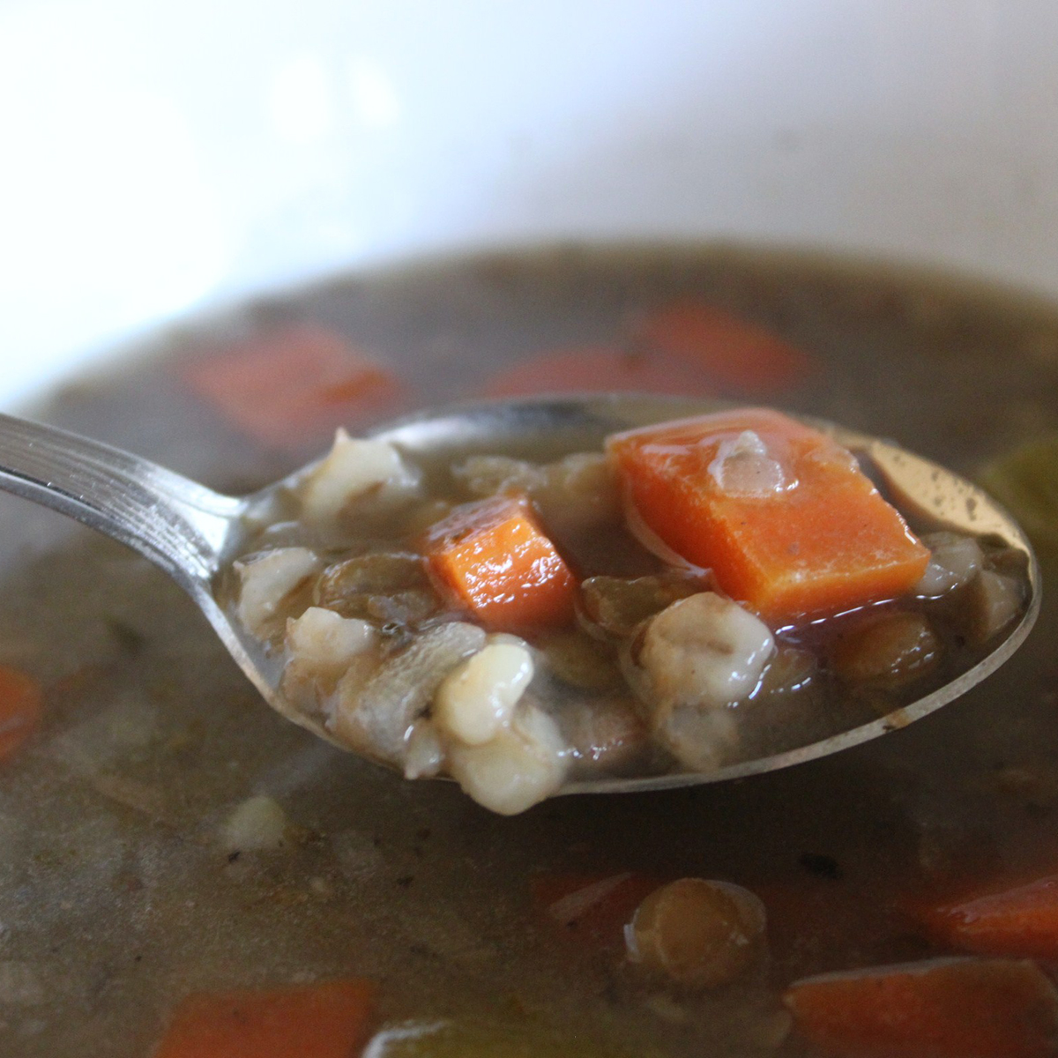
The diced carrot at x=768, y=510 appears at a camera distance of 12.9 centimeters.
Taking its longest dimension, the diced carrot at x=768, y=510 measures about 2.4 centimeters.
